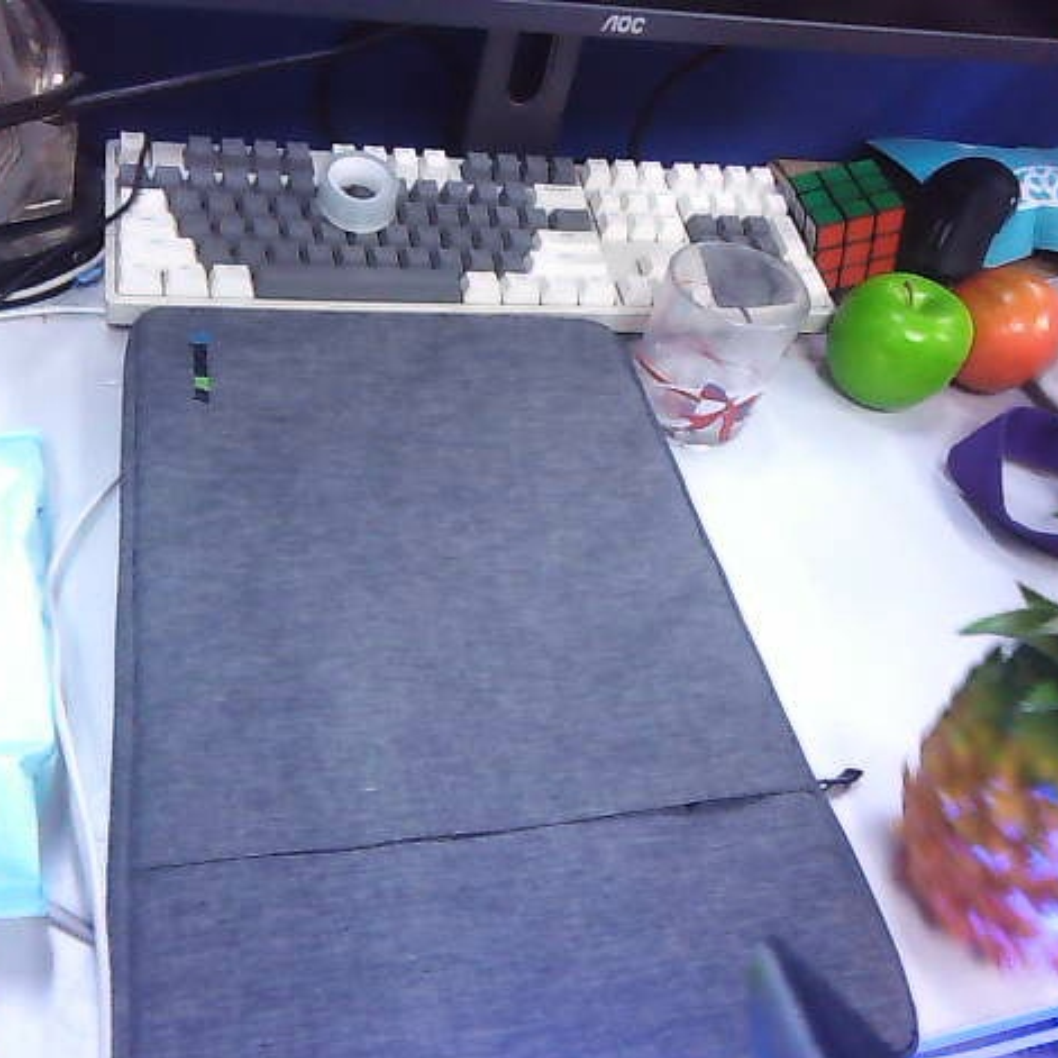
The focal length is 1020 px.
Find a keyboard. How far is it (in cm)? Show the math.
Location: (490, 234)
Edge pixels: (107, 228), (799, 238)
Apparent size = sqrt((799 - 107)^2 + (238 - 228)^2) = 692 px
True size: about 43.0 cm
Distance from the camera = focal length * true size / apparent size = 1020 * 43.0 / 692 = 63.4 cm
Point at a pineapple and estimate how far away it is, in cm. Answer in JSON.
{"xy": [1029, 798], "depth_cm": 35.3}
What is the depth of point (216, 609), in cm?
42.4
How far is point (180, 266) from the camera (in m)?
0.553
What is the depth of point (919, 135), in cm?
80.4
